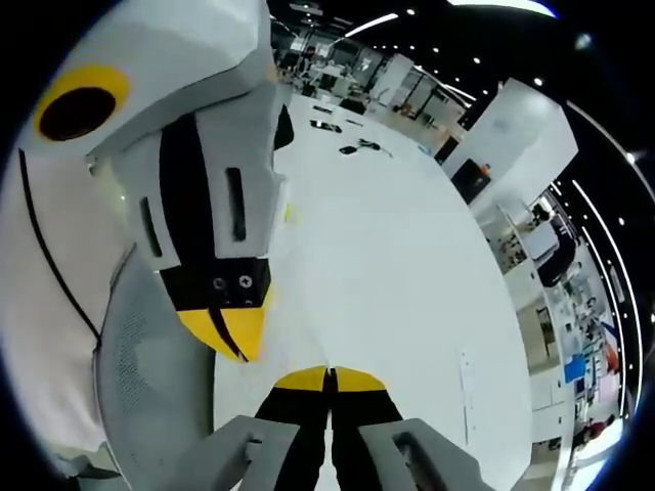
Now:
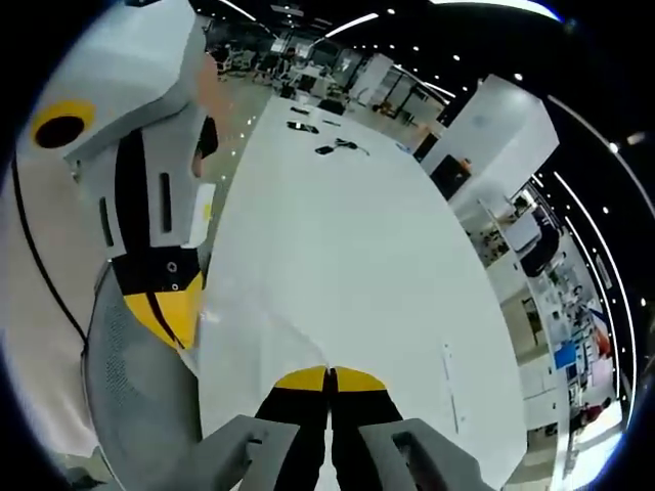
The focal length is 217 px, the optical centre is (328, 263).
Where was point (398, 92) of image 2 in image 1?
[419, 94]
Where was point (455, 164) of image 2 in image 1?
[476, 168]
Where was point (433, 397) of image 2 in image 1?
[446, 405]
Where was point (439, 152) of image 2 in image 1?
[460, 156]
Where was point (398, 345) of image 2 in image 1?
[416, 351]
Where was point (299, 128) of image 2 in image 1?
[321, 127]
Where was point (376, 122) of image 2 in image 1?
[396, 123]
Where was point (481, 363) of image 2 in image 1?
[495, 373]
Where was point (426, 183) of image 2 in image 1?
[447, 187]
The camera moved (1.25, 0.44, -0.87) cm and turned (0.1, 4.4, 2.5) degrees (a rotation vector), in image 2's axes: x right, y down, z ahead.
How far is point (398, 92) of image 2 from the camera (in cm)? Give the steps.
In image 1: (419, 94)
Lens distortion: too large to triangulate
Estimated depth: about 427.4 cm
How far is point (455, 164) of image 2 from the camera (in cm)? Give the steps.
In image 1: (476, 168)
Lens distortion: too large to triangulate
Estimated depth: about 210.9 cm
